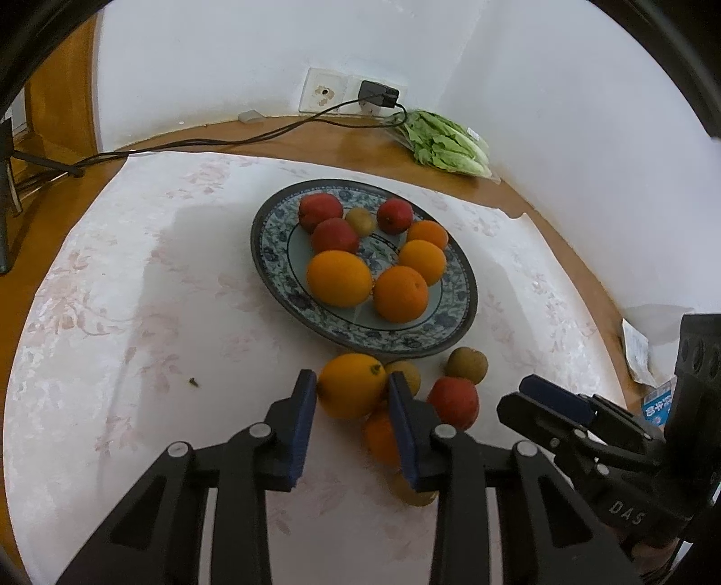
With the surface at 350,268 set to zero depth, the surface at 447,113 sits at 403 millimeters.
The distance between the lens and the surface at 264,147 is 287 millimeters.
Straight-line distance, the surface at 367,390 to the surface at 156,148: 346 millimeters.
